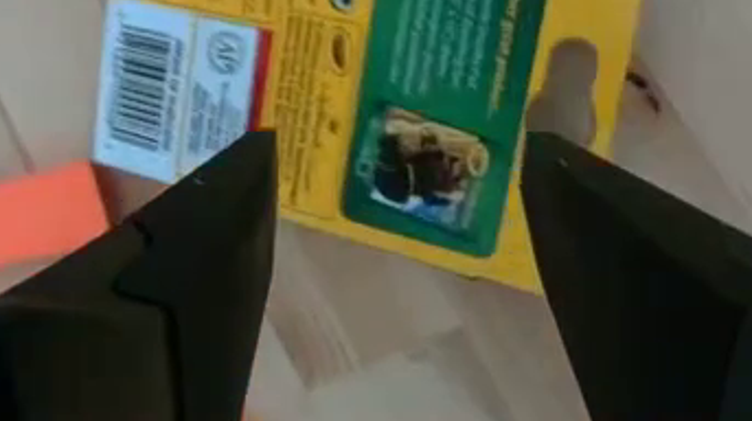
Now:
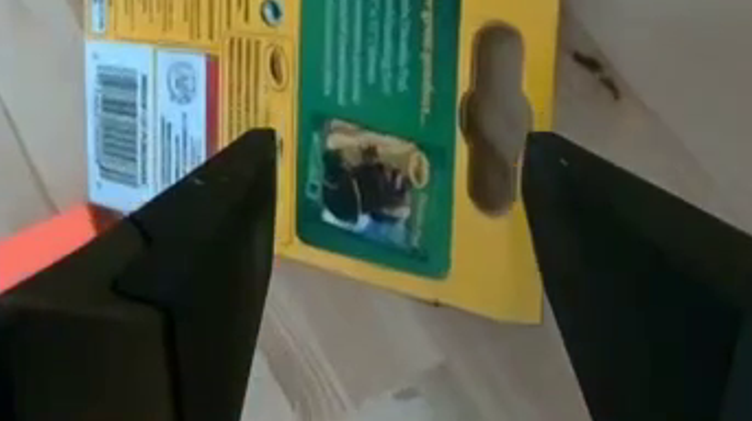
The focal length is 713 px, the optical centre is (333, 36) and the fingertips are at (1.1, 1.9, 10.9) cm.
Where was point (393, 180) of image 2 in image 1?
[450, 167]
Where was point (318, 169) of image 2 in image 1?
[373, 151]
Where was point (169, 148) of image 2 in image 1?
[202, 116]
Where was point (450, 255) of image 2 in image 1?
[498, 237]
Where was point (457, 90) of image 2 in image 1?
[527, 94]
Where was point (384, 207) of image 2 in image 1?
[438, 190]
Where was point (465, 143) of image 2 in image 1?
[526, 141]
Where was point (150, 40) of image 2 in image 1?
[191, 6]
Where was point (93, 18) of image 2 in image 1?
out of view
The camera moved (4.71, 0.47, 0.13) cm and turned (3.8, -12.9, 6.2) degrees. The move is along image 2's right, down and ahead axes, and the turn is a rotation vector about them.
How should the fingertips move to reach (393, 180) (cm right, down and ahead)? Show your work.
Same point in image 1: (450, 167)
Lens distortion: small
Without the rotation = (450, 167) rotated by (-3.8, 12.9, -6.2) degrees = (645, 204)
Disparity in x = 645 - 393 = 252 px
Pixels from centre = 645 - 333 = 312 px
Depth = (focal length * move right - pixels from centre * move ahead) / disparity = (713 * 4.71 - 312 * 0.13) / 252 = (3358.23 - 40.56) / 252 = 3317.67 / 252 = 13.2 cm
Right of the camera = (x - centre x) * depth / focal length = (393 - 333) * 13.2 / 713 = 1.1 cm
Down from the camera = (y - centre y) * depth / focal length = (180 - 36) * 13.2 / 713 = 2.7 cm
From the fingertips = (right, down, depth) - fingertips = (1.1, 2.7, 13.2) - (1.1, 1.9, 10.9) = (0.0, 0.8, 2.3) cm
Would closing now pinch that exact spot? no
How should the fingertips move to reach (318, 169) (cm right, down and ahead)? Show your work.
Same point in image 1: (373, 151)
Lens distortion: small
Without the rotation = (373, 151) rotated by (-3.8, 12.9, -6.2) degrees = (556, 192)
Disparity in x = 556 - 318 = 238 px
Pixels from centre = 556 - 333 = 223 px
Depth = (focal length * move right - pixels from centre * move ahead) / disparity = (713 * 4.71 - 223 * 0.13) / 238 = (3358.23 - 28.99) / 238 = 3329.24 / 238 = 14.0 cm
Right of the camera = (x - centre x) * depth / focal length = (318 - 333) * 14.0 / 713 = -0.3 cm
Down from the camera = (y - centre y) * depth / focal length = (169 - 36) * 14.0 / 713 = 2.6 cm
From the fingertips = (right, down, depth) - fingertips = (-0.3, 2.6, 14.0) - (1.1, 1.9, 10.9) = (-1.4, 0.7, 3.1) cm
Would closing now pinch that exact spot? no
